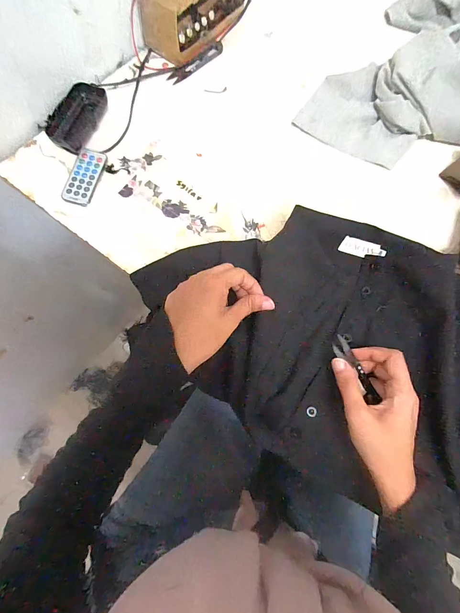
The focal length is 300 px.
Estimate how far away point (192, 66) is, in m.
0.486
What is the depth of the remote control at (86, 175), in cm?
42.2
